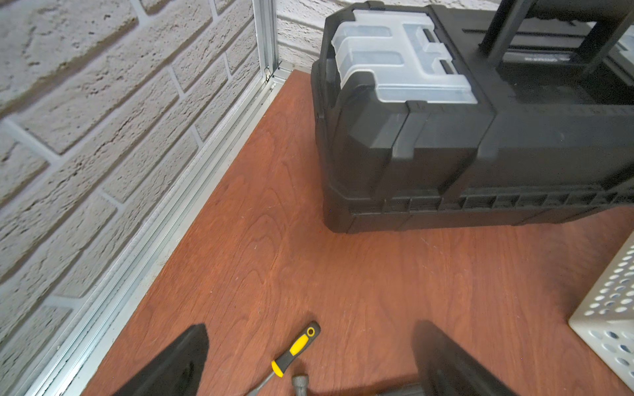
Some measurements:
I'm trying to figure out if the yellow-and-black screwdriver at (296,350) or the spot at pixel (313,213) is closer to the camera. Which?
yellow-and-black screwdriver at (296,350)
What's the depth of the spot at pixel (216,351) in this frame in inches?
9.7
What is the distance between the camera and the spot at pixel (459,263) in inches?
12.2
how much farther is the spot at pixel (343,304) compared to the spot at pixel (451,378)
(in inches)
8.0
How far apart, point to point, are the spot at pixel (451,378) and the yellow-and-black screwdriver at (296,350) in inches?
8.0
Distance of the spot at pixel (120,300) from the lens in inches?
11.4
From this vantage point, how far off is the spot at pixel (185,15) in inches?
10.8
